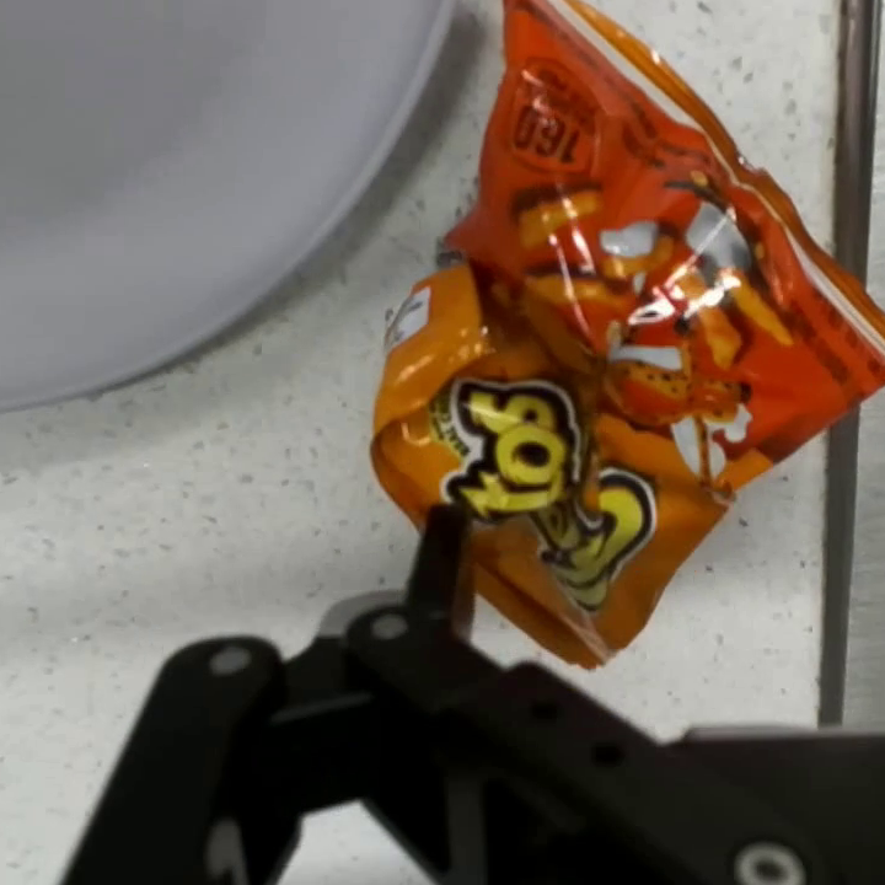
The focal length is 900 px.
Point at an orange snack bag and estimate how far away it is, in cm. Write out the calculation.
Pixel: (649, 339)
Endpoints: (386, 491), (740, 159)
Size in the image = sqrt((740 - 386)^2 + (491 - 159)^2) = 485 px
Real size ≈ 9.2 cm
Depth = focal length * real size / size in the image = 900 * 9.2 / 485 = 17.1 cm
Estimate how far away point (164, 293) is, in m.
0.197
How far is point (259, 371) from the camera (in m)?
0.217
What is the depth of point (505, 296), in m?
0.165
